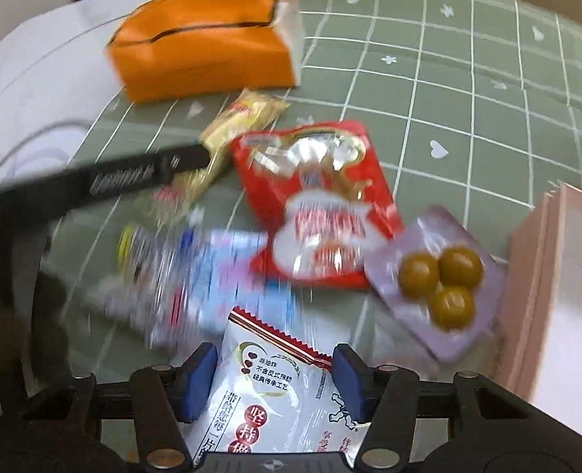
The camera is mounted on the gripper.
What's the depth to the blurred blue-white pack at x=210, y=277? [cm] Round it. Tell me briefly.
Answer: Approximately 22 centimetres.
Is the spot at x=277, y=81 nearer than 23 centimetres to the camera or not? Return a boolean.
Answer: False
the cracker pack at x=245, y=120 vs the red pouch at x=318, y=208, which is further away
Answer in a sentence.
Answer: It would be the cracker pack.
